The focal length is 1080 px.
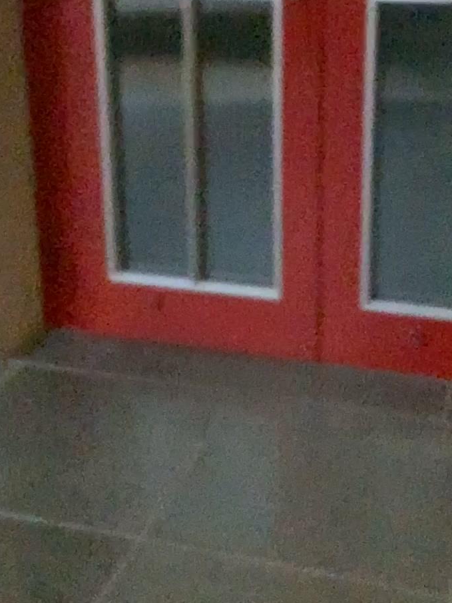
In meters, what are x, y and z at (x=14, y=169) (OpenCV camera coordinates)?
(-0.62, -0.39, 3.16)

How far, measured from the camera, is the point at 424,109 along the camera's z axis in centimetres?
279

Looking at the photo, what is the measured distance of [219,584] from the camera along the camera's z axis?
2271mm

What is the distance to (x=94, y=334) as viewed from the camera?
3353 mm

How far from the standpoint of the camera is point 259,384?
10.1 feet

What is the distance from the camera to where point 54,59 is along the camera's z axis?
3.09 m

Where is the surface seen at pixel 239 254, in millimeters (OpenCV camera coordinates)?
(43, -149, 3412)

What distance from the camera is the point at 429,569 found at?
2305mm

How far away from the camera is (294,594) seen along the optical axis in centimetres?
224

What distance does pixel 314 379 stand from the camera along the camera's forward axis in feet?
10.2

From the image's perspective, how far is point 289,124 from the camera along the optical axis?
2.92 m
